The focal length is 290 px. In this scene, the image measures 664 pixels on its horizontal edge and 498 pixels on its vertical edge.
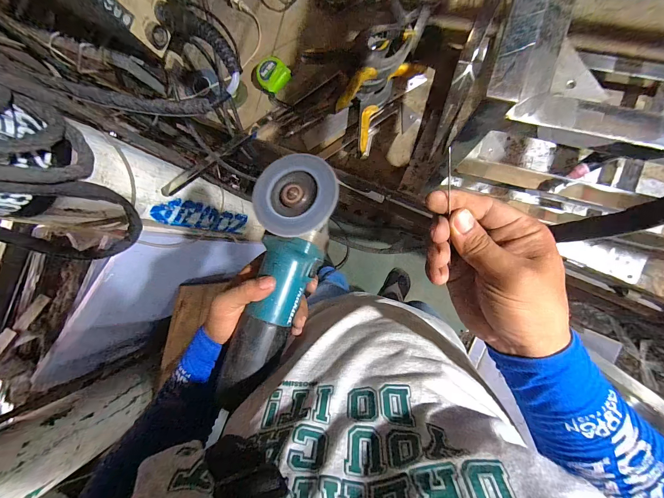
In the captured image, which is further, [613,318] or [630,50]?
[613,318]

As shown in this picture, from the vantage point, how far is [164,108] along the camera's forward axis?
0.51m

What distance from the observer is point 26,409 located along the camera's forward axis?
2.564ft

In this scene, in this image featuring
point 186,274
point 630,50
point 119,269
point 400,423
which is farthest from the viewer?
point 186,274

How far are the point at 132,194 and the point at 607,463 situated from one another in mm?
852

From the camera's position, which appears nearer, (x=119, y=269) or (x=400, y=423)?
(x=400, y=423)

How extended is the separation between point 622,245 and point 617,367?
3.762ft

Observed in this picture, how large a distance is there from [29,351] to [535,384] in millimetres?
1377

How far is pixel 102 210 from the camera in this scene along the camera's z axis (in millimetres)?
625

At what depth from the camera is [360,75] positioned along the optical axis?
53.0 centimetres

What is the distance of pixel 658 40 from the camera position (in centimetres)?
45.9

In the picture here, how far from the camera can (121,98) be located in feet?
1.62

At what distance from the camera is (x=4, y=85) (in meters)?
0.44

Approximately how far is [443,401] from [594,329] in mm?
1498

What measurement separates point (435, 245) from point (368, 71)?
1.473 feet

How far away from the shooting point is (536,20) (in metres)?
0.20

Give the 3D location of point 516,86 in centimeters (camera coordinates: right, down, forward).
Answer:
(13.0, -11.5, 20.2)

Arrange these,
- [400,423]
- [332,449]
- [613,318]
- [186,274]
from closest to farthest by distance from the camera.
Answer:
[332,449]
[400,423]
[186,274]
[613,318]

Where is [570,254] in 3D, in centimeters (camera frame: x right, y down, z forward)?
(47.5, 1.2, 57.2)

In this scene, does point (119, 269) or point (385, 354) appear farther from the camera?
point (119, 269)

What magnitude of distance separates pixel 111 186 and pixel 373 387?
66.4cm

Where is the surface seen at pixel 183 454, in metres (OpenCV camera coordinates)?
(-0.099, 0.137, 0.192)

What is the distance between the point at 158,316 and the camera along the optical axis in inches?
41.32
